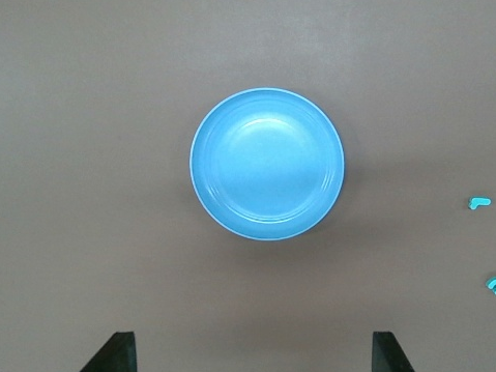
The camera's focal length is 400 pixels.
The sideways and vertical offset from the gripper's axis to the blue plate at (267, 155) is 0.7 centimeters to the left and 7.3 centimeters up.
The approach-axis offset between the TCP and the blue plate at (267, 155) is 36.9 centimeters.
